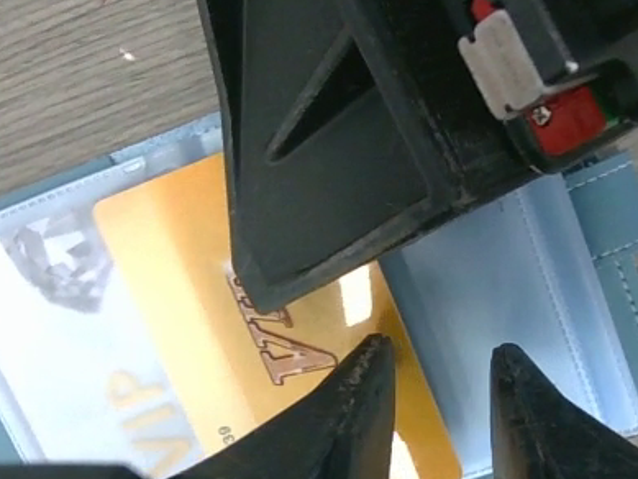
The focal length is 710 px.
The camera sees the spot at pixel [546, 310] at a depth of 5.8 inches.
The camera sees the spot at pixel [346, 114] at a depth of 4.1 inches.
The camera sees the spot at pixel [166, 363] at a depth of 6.4 inches.
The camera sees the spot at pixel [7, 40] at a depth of 6.7 inches.
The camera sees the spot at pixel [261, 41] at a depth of 4.4 inches.
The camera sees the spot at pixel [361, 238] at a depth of 4.2 inches.
